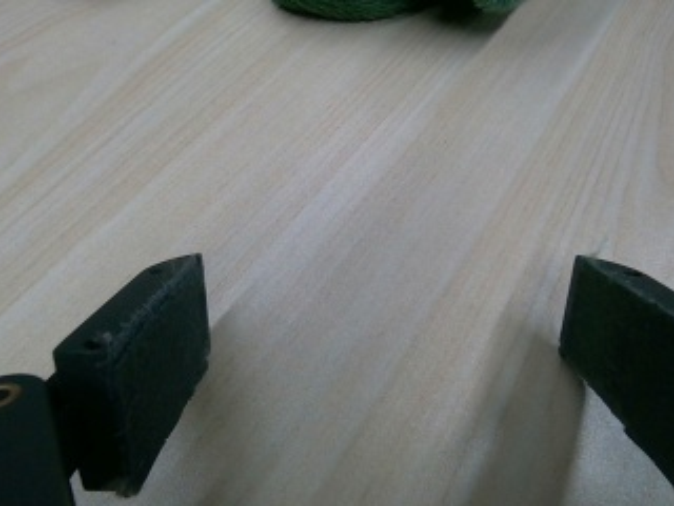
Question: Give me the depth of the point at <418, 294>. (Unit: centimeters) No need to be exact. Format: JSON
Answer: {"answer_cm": 11}

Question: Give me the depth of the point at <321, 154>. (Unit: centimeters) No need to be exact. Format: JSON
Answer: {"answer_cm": 13}

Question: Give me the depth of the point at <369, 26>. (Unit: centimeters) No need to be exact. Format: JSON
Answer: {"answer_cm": 16}

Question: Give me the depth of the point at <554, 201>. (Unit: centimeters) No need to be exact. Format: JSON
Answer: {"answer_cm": 12}

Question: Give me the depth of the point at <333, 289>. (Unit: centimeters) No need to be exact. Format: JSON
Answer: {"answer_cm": 11}

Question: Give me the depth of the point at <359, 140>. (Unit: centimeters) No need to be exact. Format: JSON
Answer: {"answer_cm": 13}

